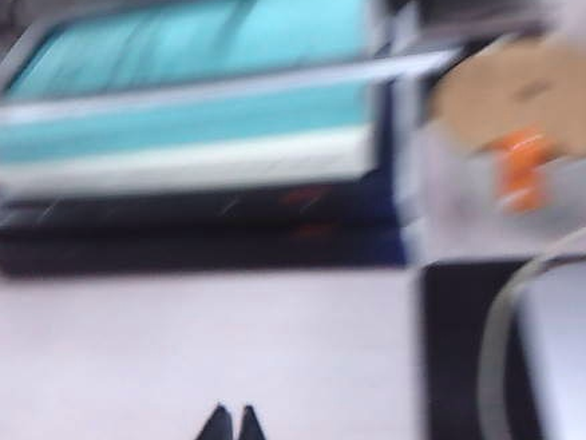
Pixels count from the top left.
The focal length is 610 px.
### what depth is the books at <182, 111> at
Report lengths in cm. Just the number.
36.0

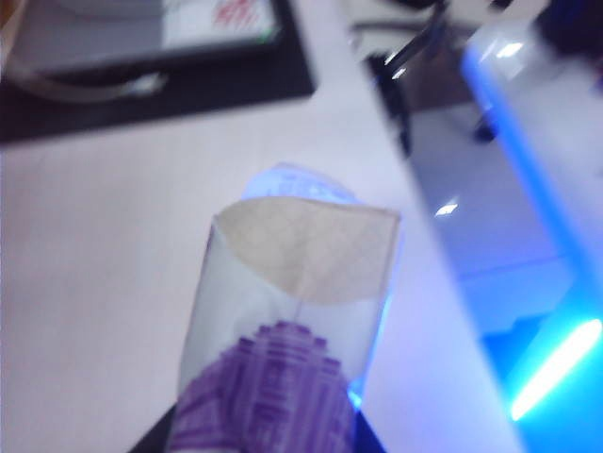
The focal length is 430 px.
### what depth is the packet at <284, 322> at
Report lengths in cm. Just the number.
8.3

